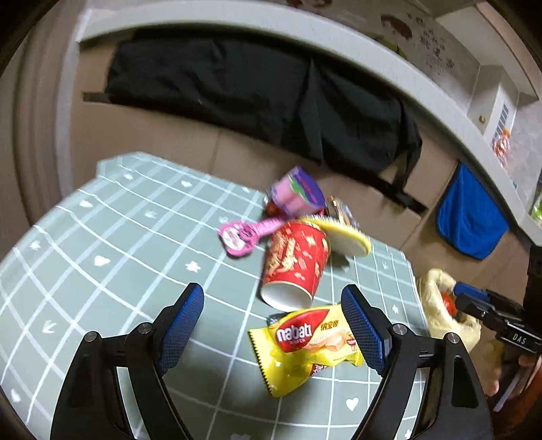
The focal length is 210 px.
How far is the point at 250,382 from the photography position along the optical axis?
0.134m

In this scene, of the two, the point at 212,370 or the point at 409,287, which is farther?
the point at 409,287

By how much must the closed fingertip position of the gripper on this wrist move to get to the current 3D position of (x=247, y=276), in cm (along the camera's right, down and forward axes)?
(-2.7, 1.9, 9.4)

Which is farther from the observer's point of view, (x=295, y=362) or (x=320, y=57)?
(x=320, y=57)

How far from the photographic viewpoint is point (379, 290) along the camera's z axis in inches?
11.14

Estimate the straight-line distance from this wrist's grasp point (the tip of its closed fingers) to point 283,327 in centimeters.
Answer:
6.0

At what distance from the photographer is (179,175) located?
0.332m

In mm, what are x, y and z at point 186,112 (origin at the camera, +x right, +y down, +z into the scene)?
(-154, -209, 310)

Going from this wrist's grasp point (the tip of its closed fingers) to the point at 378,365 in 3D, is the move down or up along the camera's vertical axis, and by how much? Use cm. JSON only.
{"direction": "down", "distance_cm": 1.8}

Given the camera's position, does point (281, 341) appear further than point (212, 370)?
Yes

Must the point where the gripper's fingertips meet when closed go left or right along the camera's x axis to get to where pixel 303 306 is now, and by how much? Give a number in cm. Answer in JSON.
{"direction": "right", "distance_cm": 3.1}

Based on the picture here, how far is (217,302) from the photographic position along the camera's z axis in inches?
7.34

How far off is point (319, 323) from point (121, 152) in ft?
1.674

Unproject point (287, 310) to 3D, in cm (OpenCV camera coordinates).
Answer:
(1.6, 8.5, 20.3)

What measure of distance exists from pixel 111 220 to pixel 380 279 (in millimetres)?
404

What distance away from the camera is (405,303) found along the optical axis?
0.914ft

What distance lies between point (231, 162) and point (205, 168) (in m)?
0.053

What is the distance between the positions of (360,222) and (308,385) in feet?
1.060

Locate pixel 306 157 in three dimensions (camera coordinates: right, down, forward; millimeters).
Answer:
(59, -120, 338)

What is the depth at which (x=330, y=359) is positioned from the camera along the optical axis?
149 millimetres

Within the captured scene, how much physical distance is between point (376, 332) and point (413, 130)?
341 mm

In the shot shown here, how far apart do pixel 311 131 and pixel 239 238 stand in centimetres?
18.1

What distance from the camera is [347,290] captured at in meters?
0.105

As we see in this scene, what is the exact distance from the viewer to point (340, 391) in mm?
143

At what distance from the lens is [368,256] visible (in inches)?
13.44

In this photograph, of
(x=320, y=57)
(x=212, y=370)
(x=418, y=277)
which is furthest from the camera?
(x=418, y=277)

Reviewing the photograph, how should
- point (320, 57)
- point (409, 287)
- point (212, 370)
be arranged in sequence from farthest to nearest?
point (409, 287) → point (320, 57) → point (212, 370)
